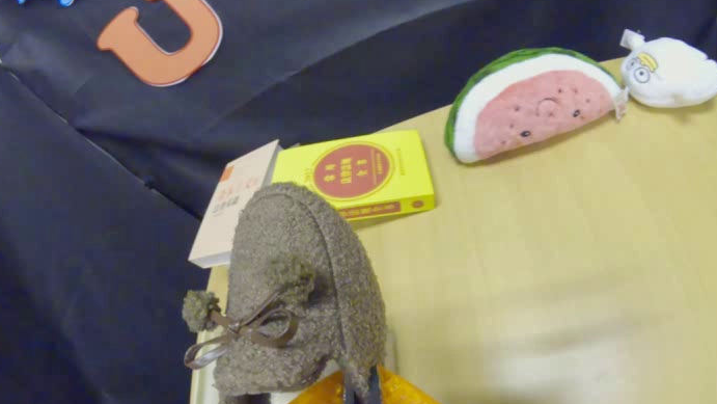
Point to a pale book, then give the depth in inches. (233, 203), 24.8 inches
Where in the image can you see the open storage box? No open storage box visible.
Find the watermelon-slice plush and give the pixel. (534, 103)
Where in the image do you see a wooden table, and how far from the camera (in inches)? (636, 279), 11.4 inches
